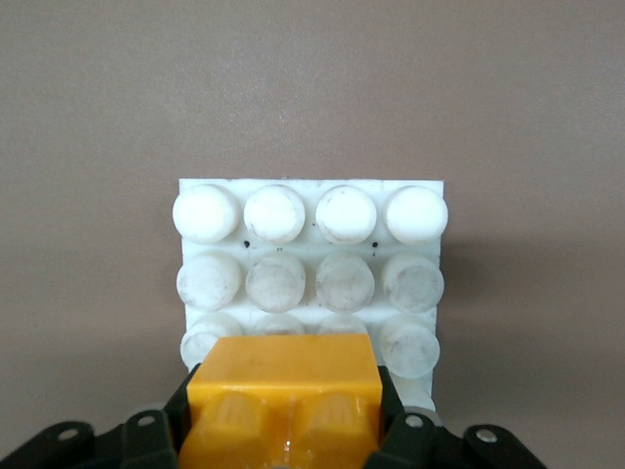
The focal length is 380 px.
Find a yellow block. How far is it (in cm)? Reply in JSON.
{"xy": [278, 401], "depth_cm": 11.6}
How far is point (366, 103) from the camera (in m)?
0.179
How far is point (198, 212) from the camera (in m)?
0.167
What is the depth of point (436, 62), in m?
0.176
